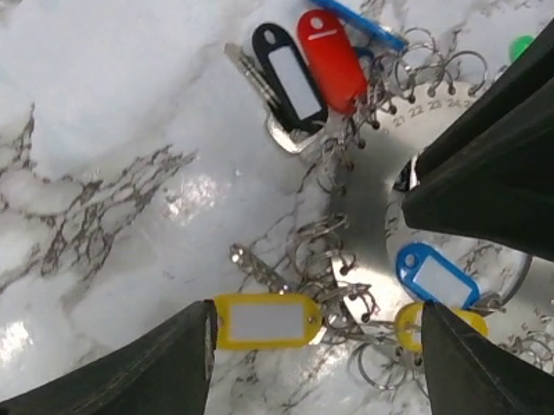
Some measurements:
To bring the blue tag at (424, 270) to the yellow tag at (267, 321), should the robot move it toward the left or the right side of the image?
left
right or left: where does the red tag at (334, 67) have to go to get to the blue tag at (424, 270)?
right
As seen in the frame, should the red tag at (334, 67) be carried up or down to reach the blue tag at (424, 270)?
down
Using the yellow tag at (267, 321) as the origin, is the red tag at (334, 67) up or down along the image's vertical axis?
up
Would the gripper fingertips overshoot the red tag at (334, 67) given a forward move of 20 centimeters?
yes
If the gripper were moved 9 centimeters forward, would its fingertips stop short of the blue tag at (424, 270)?
no
